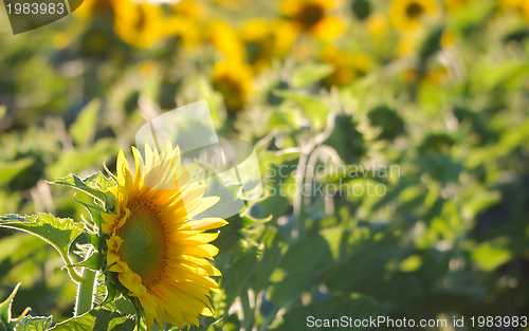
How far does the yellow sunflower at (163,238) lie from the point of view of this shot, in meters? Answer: 0.714 m.
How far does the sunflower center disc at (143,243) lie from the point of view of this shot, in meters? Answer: 0.683 m.
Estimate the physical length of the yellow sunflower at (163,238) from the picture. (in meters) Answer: 0.172 m.
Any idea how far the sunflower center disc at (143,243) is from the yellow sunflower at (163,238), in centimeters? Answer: 3.4 cm.
